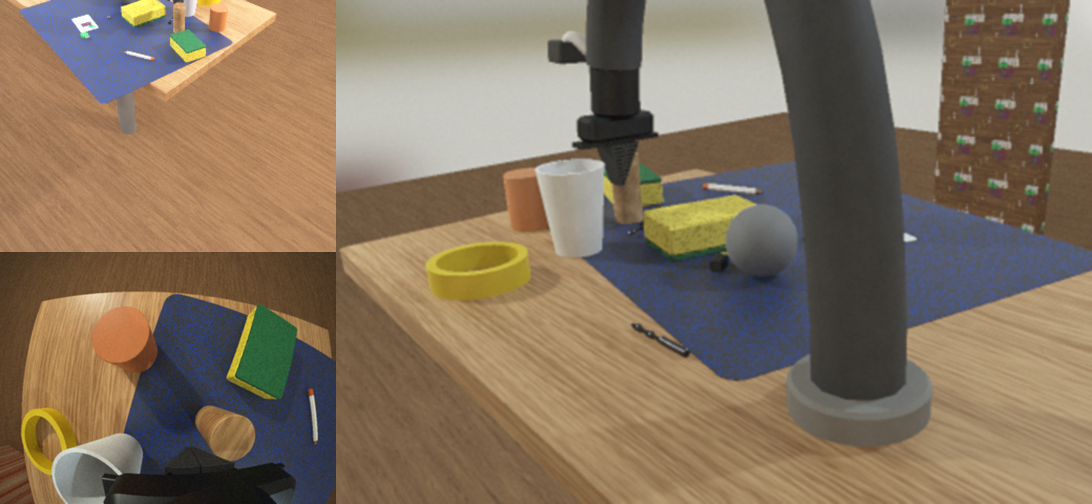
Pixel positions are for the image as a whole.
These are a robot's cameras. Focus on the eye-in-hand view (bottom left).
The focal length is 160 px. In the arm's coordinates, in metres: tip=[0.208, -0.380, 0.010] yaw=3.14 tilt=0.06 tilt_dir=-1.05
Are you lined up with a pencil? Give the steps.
Pencil: at (313, 414)
Going straight down, the gripper lands at: (185, 438)
Error right in the picture ≈ 0.189 m
Error up in the picture ≈ 0.013 m
Picture right, in the arm's axes = (cos(yaw), sin(yaw)) = (cos(3.14), sin(3.14)) = (-1.000, 0.002)
Picture up, in the arm's axes = (-sin(yaw), cos(yaw)) = (-0.002, -1.000)
Move = error right × picture right + error up × picture up = 0.189 × (-1.000, 0.002) + 0.013 × (-0.002, -1.000) = (-0.189, -0.013) m
Target = tip + move = (0.208, -0.380) + (-0.189, -0.013) = (0.019, -0.393) m
Length of the move = √((-0.189)² + (-0.013)²) = 0.189 m
Lined up (within 0.02 m)? 0.189 ≥ 0.02, so no
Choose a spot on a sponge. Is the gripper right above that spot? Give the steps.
Sponge: at (264, 354)
Going straight down, the gripper lands at: (185, 438)
Error right in the picture ≈ 0.081 m
Error up in the picture ≈ 0.090 m
Picture right, in the arm's axes = (cos(yaw), sin(yaw)) = (cos(3.14), sin(3.14)) = (-1.000, 0.002)
Picture up, in the arm's axes = (-sin(yaw), cos(yaw)) = (-0.002, -1.000)
Move = error right × picture right + error up × picture up = 0.081 × (-1.000, 0.002) + 0.090 × (-0.002, -1.000) = (-0.081, -0.090) m
Target = tip + move = (0.208, -0.380) + (-0.081, -0.090) = (0.127, -0.470) m
Length of the move = √((-0.081)² + (-0.090)²) = 0.121 m
Lined up (within 0.02 m)? 0.121 ≥ 0.02, so no
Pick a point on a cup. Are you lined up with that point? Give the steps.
Cup: at (88, 470)
Going straight down, the gripper lands at: (185, 438)
Error right in the picture ≈ -0.099 m
Error up in the picture ≈ -0.029 m
Picture right, in the arm's axes = (cos(yaw), sin(yaw)) = (cos(3.14), sin(3.14)) = (-1.000, 0.002)
Picture up, in the arm's axes = (-sin(yaw), cos(yaw)) = (-0.002, -1.000)
Move = error right × picture right + error up × picture up = -0.099 × (-1.000, 0.002) + (-0.029) × (-0.002, -1.000) = (0.099, 0.029) m
Target = tip + move = (0.208, -0.380) + (0.099, 0.029) = (0.307, -0.351) m
Length of the move = √(0.099² + 0.029²) = 0.103 m
Lined up (within 0.02 m)? 0.103 ≥ 0.02, so no
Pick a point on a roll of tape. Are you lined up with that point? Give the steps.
Roll of tape: at (31, 437)
Going straight down, the gripper lands at: (185, 438)
Error right in the picture ≈ -0.225 m
Error up in the picture ≈ -0.019 m
Picture right, in the arm's axes = (cos(yaw), sin(yaw)) = (cos(3.14), sin(3.14)) = (-1.000, 0.002)
Picture up, in the arm's axes = (-sin(yaw), cos(yaw)) = (-0.002, -1.000)
Move = error right × picture right + error up × picture up = -0.225 × (-1.000, 0.002) + (-0.019) × (-0.002, -1.000) = (0.225, 0.019) m
Target = tip + move = (0.208, -0.380) + (0.225, 0.019) = (0.433, -0.361) m
Length of the move = √(0.225² + 0.019²) = 0.226 m
Lined up (within 0.02 m)? 0.226 ≥ 0.02, so no
